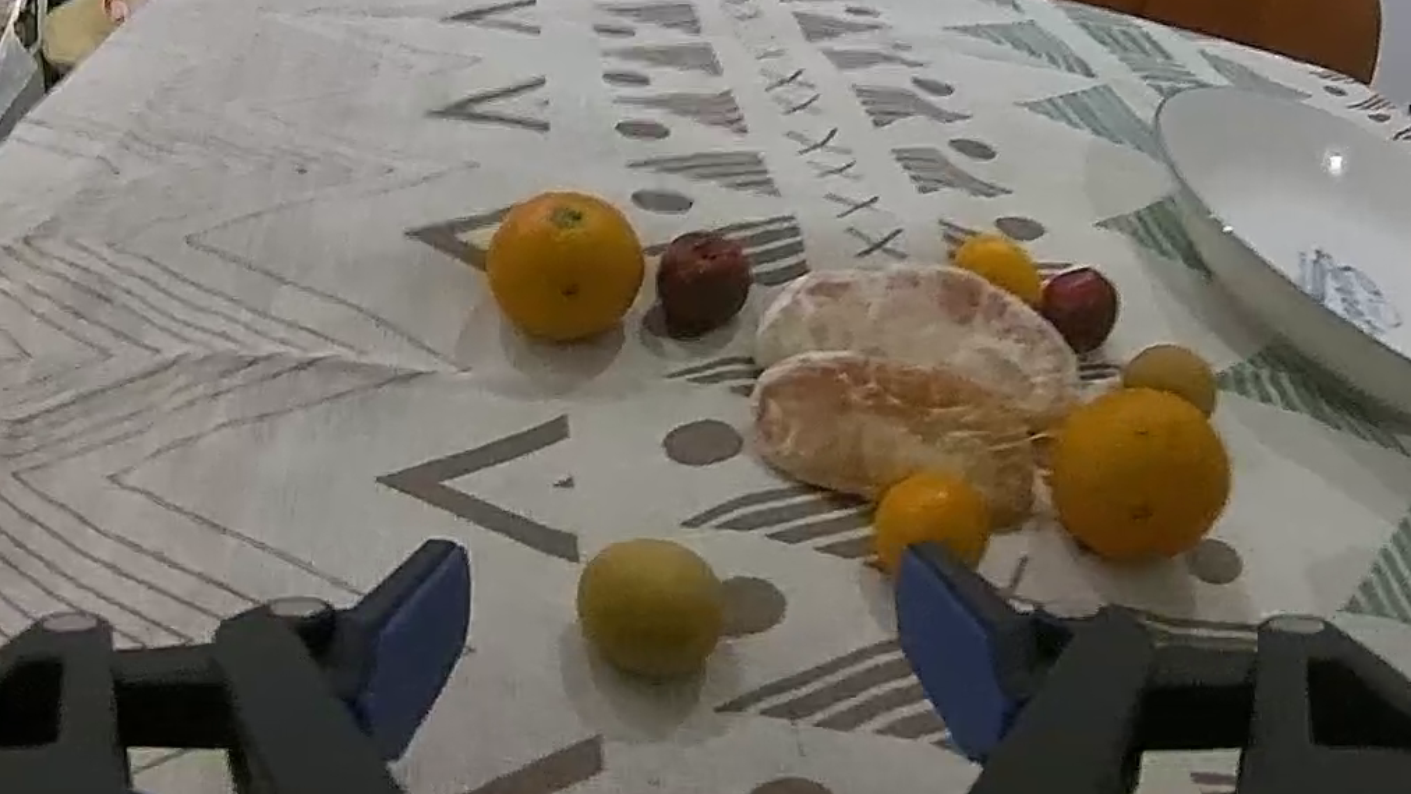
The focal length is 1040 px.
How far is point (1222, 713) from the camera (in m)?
0.082
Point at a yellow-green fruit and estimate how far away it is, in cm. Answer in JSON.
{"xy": [649, 600], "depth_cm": 18.4}
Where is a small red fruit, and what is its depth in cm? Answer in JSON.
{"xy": [703, 279], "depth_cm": 26.9}
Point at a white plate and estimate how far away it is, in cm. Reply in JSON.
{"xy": [1369, 260], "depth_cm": 37.2}
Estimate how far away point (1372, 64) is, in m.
0.789
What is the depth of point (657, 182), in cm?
32.1
